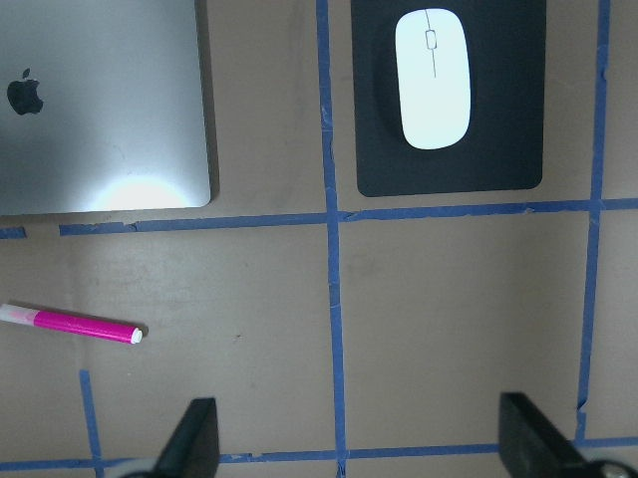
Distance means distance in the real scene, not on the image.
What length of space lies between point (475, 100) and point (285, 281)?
0.765ft

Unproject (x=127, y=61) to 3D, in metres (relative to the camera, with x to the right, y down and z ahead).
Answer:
(-0.164, -0.150, 0.391)

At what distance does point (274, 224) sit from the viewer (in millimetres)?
423

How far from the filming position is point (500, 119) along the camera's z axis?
0.405 metres

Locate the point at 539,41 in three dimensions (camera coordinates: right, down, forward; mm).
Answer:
(186, -168, 393)

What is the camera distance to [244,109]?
40.4cm

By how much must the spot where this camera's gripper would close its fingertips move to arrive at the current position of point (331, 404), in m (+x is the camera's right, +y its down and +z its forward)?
(-0.002, 0.106, 0.296)

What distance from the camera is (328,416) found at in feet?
1.503

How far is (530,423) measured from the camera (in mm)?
123

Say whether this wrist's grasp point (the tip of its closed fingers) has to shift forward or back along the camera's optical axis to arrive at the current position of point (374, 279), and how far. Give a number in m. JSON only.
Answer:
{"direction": "forward", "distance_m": 0.272}

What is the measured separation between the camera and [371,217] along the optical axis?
0.421 meters

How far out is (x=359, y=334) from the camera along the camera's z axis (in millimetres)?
442

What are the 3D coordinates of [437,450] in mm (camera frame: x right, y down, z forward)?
(116, 213, 465)

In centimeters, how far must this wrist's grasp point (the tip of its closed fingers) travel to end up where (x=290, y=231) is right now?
27.4

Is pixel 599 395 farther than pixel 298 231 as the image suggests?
Yes

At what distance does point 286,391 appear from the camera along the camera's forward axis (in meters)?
0.453

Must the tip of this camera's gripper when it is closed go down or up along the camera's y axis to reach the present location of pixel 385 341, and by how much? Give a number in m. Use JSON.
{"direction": "down", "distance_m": 0.040}

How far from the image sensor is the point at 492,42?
1.290 ft

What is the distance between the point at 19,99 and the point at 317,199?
270 millimetres

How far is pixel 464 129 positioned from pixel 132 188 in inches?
11.47

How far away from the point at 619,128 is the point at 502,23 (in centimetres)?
13.9

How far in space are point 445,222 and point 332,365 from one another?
0.173 m

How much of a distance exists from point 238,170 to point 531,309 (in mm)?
301

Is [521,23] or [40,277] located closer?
[521,23]

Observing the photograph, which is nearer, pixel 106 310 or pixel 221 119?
pixel 221 119
